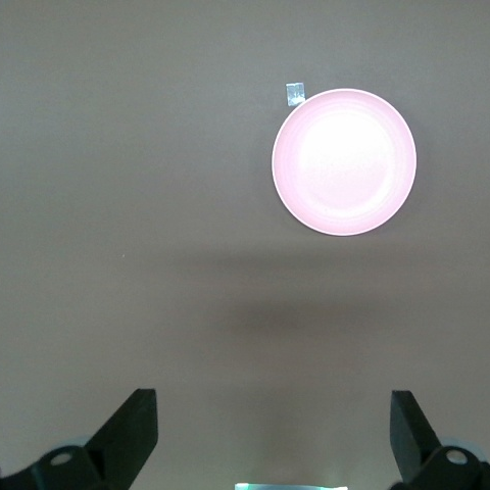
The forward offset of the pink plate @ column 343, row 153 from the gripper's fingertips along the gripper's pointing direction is 0.408 meters.
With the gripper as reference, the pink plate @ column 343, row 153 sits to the right.
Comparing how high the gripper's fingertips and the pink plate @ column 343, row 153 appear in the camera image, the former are lower.
